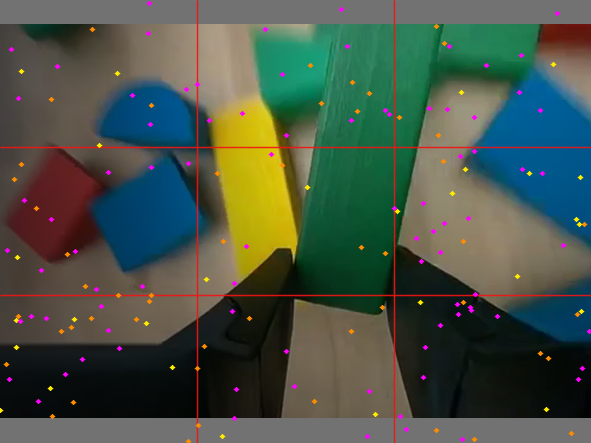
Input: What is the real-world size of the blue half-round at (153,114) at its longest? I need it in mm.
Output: 36 mm
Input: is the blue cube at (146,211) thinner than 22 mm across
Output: no
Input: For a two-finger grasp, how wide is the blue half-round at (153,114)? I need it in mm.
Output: 23 mm
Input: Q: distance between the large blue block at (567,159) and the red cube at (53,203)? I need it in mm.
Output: 178 mm
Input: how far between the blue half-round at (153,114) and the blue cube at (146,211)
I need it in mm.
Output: 34 mm
